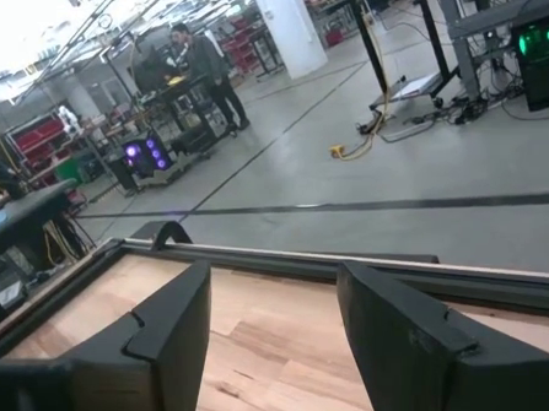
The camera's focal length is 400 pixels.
Question: What distance is pixel (547, 347) from the camera at?
Answer: approximately 28 cm

Question: What distance is pixel (403, 399) from the camera at?
Answer: approximately 8 cm

Question: What distance is pixel (355, 10) from the camera at?
Answer: approximately 306 cm

Question: What distance is pixel (27, 237) from the camera at?
Answer: approximately 99 cm

Question: What distance is pixel (120, 122) from the camera at?
Answer: approximately 477 cm

Question: What distance is pixel (464, 115) from the camera at?
Answer: approximately 273 cm

Question: Measure pixel (464, 115) to pixel (120, 122), straight line.
Answer: approximately 377 cm

Question: From the camera, how far is pixel (333, 101)?
Answer: approximately 451 cm

